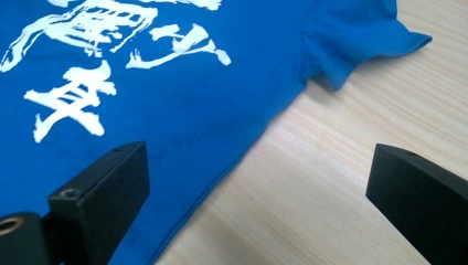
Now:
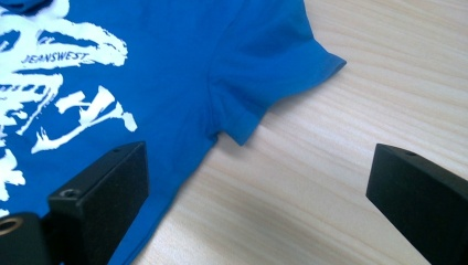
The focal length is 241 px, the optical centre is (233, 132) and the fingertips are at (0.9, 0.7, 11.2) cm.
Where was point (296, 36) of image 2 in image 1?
[382, 13]
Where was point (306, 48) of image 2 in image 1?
[389, 25]
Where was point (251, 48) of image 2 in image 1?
[341, 14]
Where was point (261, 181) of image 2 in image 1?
[348, 129]
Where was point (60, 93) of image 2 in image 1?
[154, 23]
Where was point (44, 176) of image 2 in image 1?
[135, 90]
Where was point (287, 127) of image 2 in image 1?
[373, 88]
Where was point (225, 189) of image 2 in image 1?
[314, 131]
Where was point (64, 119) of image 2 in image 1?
[157, 46]
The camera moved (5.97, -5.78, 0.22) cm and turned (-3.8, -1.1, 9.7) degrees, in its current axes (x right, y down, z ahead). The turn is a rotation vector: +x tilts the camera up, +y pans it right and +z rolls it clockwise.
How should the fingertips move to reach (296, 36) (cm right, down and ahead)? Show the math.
Same point in image 1: (382, 13)
Lens distortion: small
With the camera's turn undone = (382, 13) rotated by (3.8, 1.1, -9.7) degrees = (370, -35)
Disparity in x = 370 - 296 = 74 px
Pixels from centre = 370 - 233 = 137 px
Depth = (focal length * move right - pixels from centre * move ahead) / disparity = (241 * 5.97 - 137 * 0.22) / 74 = (1438.77 - 30.14) / 74 = 1408.63 / 74 = 19.0 cm
Right of the camera = (x - centre x) * depth / focal length = (296 - 233) * 19.0 / 241 = 5.0 cm
Down from the camera = (y - centre y) * depth / focal length = (36 - 132) * 19.0 / 241 = -7.6 cm
From the fingertips = (right, down, depth) - fingertips = (5.0, -7.6, 19.0) - (0.9, 0.7, 11.2) = (4.1, -8.3, 7.8) cm
Between the fingers? no
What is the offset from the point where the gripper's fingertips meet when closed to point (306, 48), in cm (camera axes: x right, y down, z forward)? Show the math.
Same point in image 1: (389, 25)
Lens distortion: small
With the camera's turn undone = (389, 25) rotated by (3.8, 1.1, -9.7) degrees = (379, -23)
Disparity in x = 379 - 306 = 73 px
Pixels from centre = 379 - 233 = 146 px
Depth = (focal length * move right - pixels from centre * move ahead) / disparity = (241 * 5.97 - 146 * 0.22) / 73 = (1438.77 - 32.12) / 73 = 1406.65 / 73 = 19.3 cm
Right of the camera = (x - centre x) * depth / focal length = (306 - 233) * 19.3 / 241 = 5.8 cm
Down from the camera = (y - centre y) * depth / focal length = (48 - 132) * 19.3 / 241 = -6.7 cm
From the fingertips = (right, down, depth) - fingertips = (5.8, -6.7, 19.3) - (0.9, 0.7, 11.2) = (4.9, -7.4, 8.1) cm
Between the fingers? no
